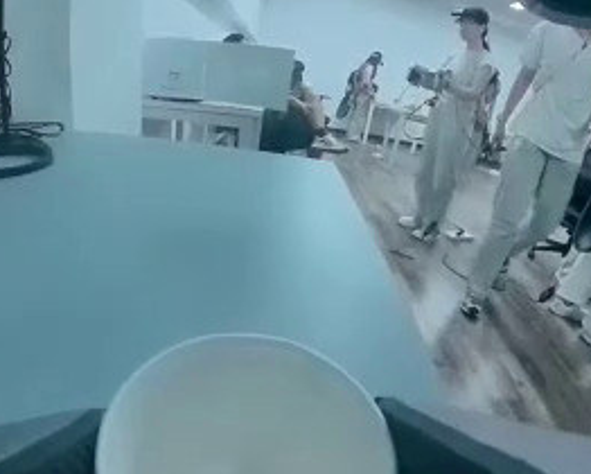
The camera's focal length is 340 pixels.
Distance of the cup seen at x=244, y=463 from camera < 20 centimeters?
yep
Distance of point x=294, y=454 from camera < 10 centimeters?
yep
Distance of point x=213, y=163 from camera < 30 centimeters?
nope
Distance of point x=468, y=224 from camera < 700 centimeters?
yep
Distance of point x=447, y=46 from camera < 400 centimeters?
nope
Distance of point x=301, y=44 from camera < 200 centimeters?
nope
